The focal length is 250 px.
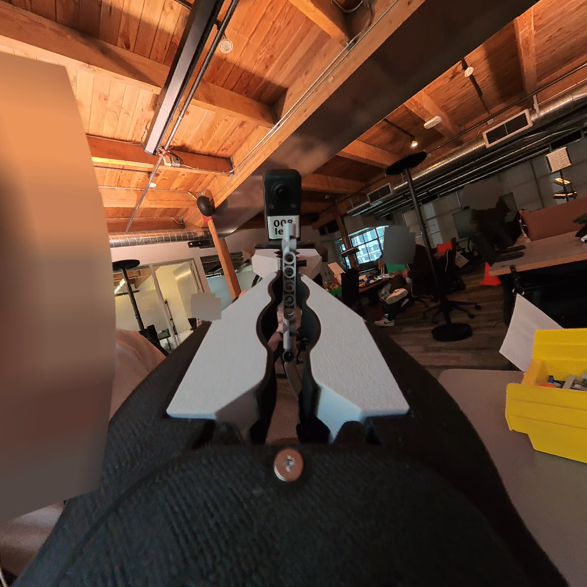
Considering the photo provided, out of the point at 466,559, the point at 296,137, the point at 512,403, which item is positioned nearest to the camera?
the point at 466,559

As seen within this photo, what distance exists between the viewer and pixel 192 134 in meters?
3.443

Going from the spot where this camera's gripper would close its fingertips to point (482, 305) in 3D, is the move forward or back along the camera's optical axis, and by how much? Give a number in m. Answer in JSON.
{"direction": "forward", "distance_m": 3.275}

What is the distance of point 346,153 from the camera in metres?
4.520

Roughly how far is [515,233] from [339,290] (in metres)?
3.476

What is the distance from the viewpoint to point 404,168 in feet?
8.636

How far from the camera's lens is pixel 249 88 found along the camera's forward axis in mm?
2979

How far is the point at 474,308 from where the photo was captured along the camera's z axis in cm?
343.3

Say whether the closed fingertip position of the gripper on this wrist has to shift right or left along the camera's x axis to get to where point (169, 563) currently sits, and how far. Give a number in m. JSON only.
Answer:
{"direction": "left", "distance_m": 0.018}

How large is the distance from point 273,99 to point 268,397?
413.8 cm

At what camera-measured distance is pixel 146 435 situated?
0.059 metres

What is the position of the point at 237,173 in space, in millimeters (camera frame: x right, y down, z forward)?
(-964, -2073, 4253)

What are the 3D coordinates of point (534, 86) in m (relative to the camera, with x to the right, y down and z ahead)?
(4.116, -3.537, 4.200)

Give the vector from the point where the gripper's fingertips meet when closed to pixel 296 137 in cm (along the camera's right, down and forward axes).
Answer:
(3.6, -206.3, 311.7)

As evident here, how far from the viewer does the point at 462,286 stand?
15.178 ft

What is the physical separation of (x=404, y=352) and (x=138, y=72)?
327.2 centimetres

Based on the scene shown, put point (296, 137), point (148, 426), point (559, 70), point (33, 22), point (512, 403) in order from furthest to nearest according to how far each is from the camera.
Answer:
point (559, 70), point (296, 137), point (33, 22), point (512, 403), point (148, 426)

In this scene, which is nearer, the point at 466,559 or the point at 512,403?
the point at 466,559

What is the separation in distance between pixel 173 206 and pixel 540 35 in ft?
20.872

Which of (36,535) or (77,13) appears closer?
(36,535)

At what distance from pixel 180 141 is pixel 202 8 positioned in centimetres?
206.1

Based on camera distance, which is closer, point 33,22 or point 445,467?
point 445,467

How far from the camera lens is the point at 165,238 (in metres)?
4.887

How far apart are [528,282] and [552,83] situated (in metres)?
5.325

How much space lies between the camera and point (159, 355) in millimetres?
417

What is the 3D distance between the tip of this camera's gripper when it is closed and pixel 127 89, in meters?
3.592

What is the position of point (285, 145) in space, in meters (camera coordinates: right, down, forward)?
(-0.117, -2.061, 3.427)
